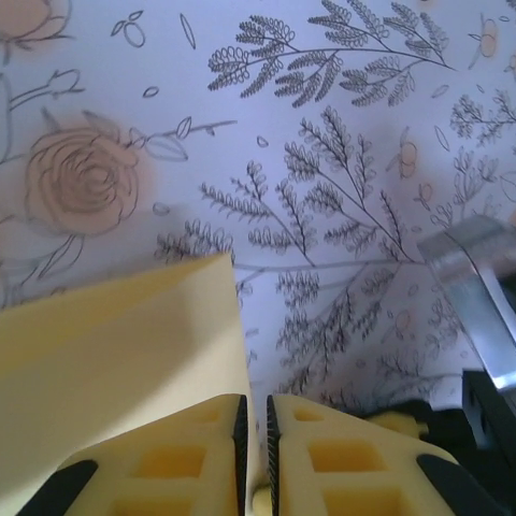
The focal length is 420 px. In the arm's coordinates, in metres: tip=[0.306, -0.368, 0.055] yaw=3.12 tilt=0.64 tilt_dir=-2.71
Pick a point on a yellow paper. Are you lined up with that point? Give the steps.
Yellow paper: pixel (13, 389)
Going straight down, the gripper lands at: (185, 355)
Gap right in the picture ~ -0.045 m
Gap up in the picture ~ 0.004 m
Picture right, in the arm's axes = (cos(yaw), sin(yaw)) = (cos(3.12), sin(3.12)) = (-1.000, 0.022)
Picture up, in the arm's axes = (-sin(yaw), cos(yaw)) = (-0.022, -1.000)
Move = gap right * picture right + gap up * picture up = -0.045 * (-1.000, 0.022) + 0.004 * (-0.022, -1.000) = (0.045, -0.005) m
Goal = tip + move = (0.306, -0.368) + (0.045, -0.005) = (0.351, -0.373) m
Distance to move = sqrt(0.045**2 + (-0.005)**2) = 0.045 m
Lined up (within 0.02 m)? 0.045 >= 0.02, so no
